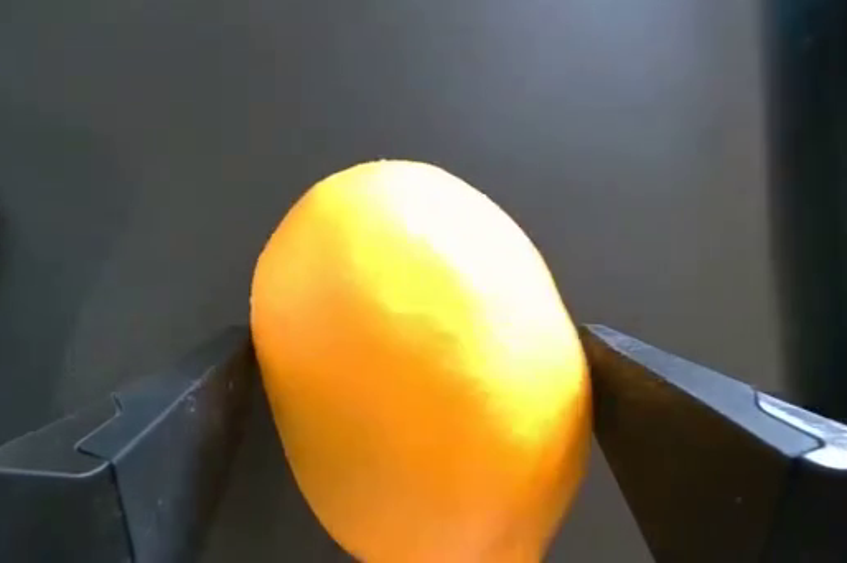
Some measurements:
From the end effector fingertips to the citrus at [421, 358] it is 0.026 metres.
